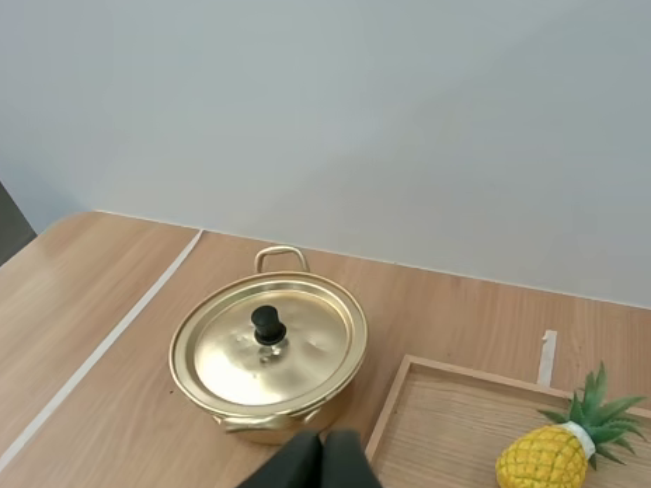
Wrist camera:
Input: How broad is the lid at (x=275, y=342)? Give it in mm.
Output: About 163 millimetres
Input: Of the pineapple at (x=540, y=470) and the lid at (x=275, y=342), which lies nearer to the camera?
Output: The pineapple
